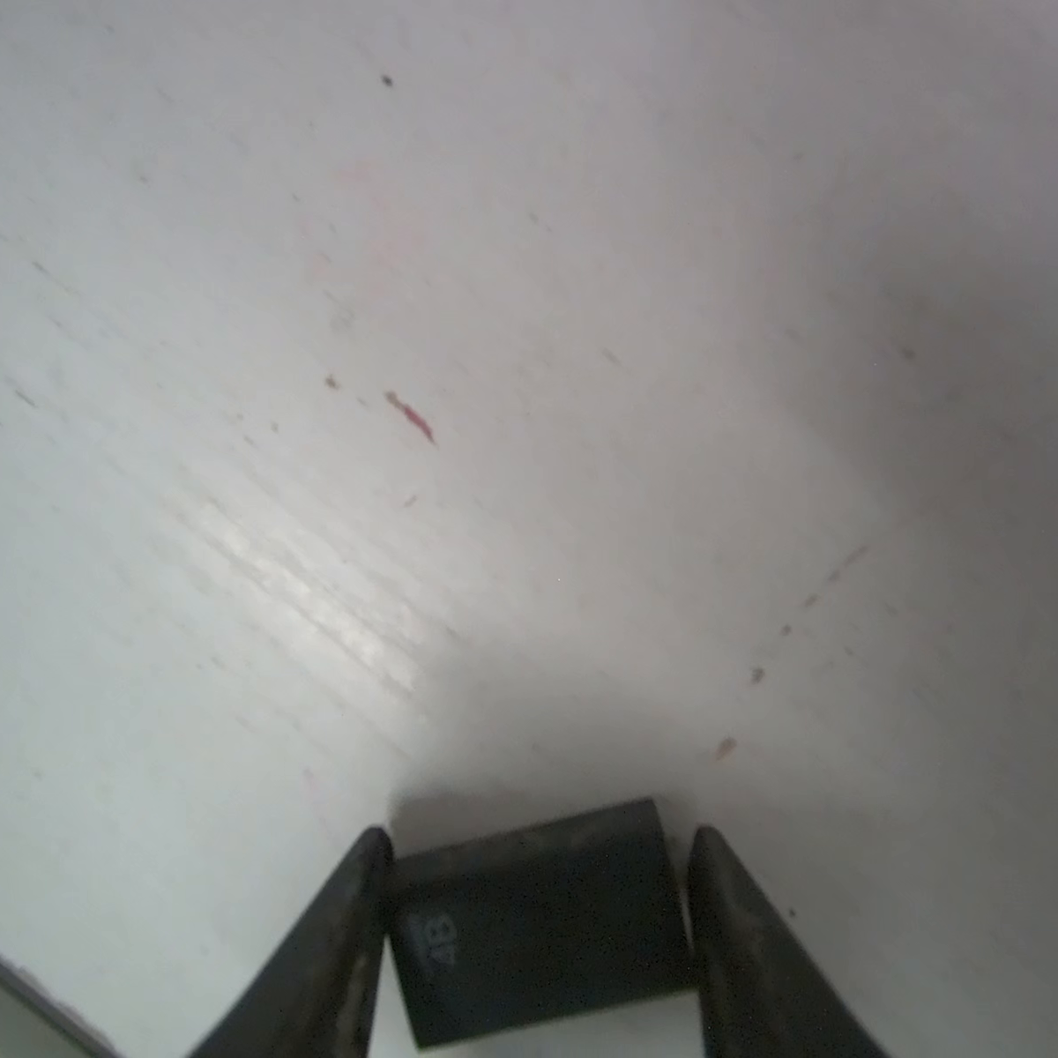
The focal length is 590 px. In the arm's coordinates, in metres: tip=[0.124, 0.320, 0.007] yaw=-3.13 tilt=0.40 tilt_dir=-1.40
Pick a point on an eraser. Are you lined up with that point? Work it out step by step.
Eraser: at (540, 925)
Where the gripper would land: (533, 864)
Error right in the picture: about 0.002 m
Error up in the picture: about -0.001 m
Picture right, in the arm's axes = (cos(yaw), sin(yaw)) = (cos(-3.13), sin(-3.13)) = (-1.000, -0.012)
Picture up, in the arm's axes = (-sin(yaw), cos(yaw)) = (0.012, -1.000)
Move = error right * picture right + error up * picture up = 0.002 * (-1.000, -0.012) + (-0.001) * (0.012, -1.000) = (-0.002, 0.001) m
Target = tip + move = (0.124, 0.320) + (-0.002, 0.001) = (0.122, 0.321) m
Distance to move = sqrt((-0.002)^2 + 0.001^2) = 0.002 m
Lined up (within 0.02 m)? 0.002 < 0.02, so yes
